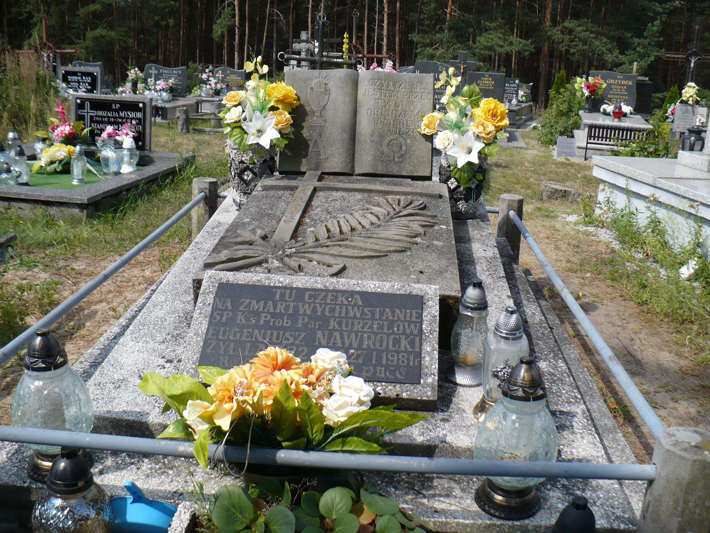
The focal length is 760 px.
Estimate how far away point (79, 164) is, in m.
4.90
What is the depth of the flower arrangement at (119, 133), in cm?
520.0
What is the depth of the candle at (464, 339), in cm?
203.6
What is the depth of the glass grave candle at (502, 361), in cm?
194.7
